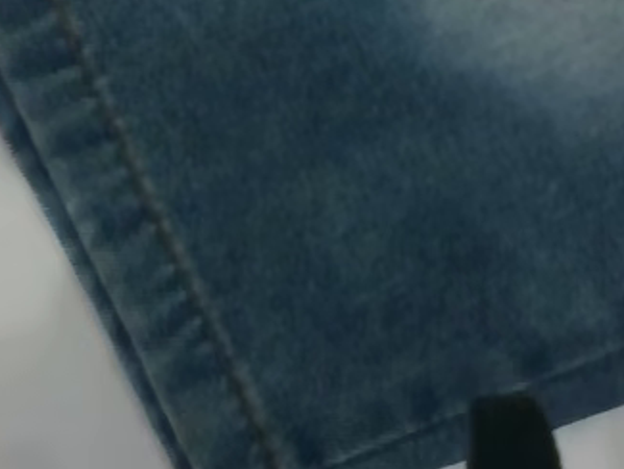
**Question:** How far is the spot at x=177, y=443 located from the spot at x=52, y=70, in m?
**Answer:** 0.083

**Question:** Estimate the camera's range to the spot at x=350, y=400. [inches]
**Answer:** 9.9

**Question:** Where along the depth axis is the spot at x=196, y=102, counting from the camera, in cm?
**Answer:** 24.5

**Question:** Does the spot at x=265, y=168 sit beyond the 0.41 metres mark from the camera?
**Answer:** No

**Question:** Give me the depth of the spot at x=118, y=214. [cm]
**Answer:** 24.3

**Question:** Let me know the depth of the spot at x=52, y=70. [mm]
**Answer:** 241

